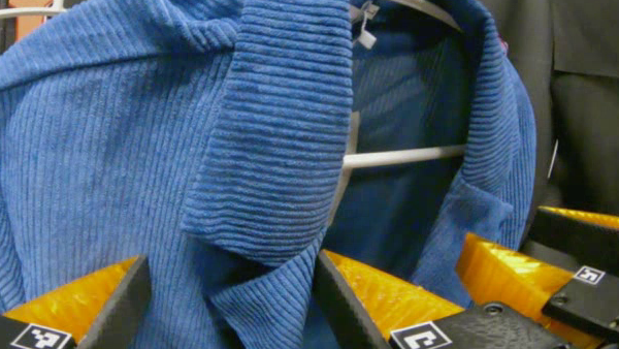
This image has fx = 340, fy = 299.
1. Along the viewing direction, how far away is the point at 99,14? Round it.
The camera is 8 cm from the point at 99,14.
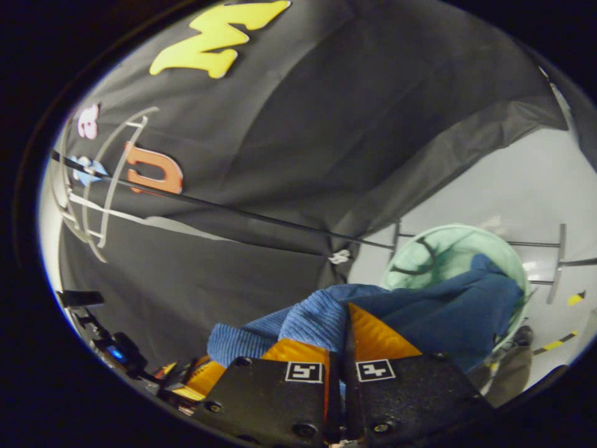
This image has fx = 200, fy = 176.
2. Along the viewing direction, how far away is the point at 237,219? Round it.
The camera is 94 cm from the point at 237,219.
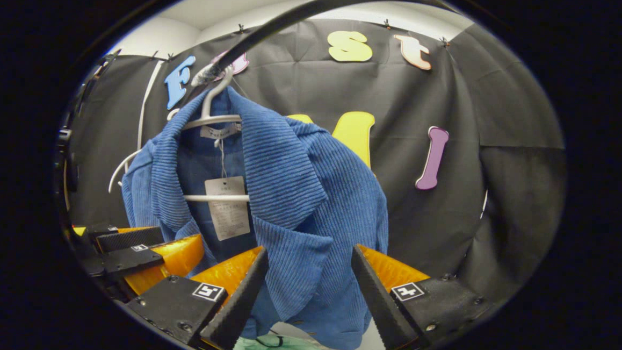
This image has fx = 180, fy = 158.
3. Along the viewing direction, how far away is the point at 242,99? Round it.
The camera is 14 cm from the point at 242,99.
